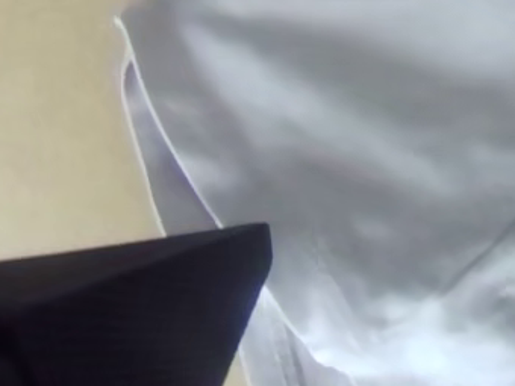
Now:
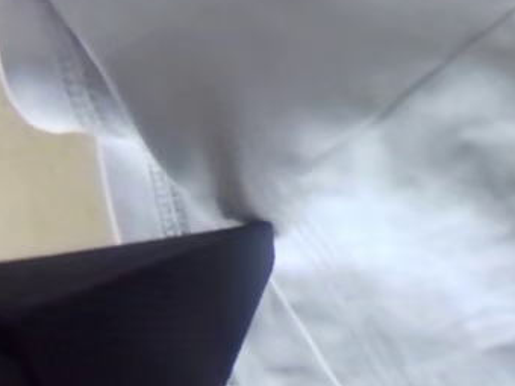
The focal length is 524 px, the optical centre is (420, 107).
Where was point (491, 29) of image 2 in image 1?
out of view
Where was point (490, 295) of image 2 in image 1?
out of view
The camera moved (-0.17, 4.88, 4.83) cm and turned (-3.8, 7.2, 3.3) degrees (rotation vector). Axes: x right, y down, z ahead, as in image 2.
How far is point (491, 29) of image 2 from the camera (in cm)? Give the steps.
Match in image 1: out of view, so can't triangulate
Depth ~ 16.9 cm
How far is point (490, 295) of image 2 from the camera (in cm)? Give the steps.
Match in image 1: out of view, so can't triangulate
Depth ~ 16.7 cm
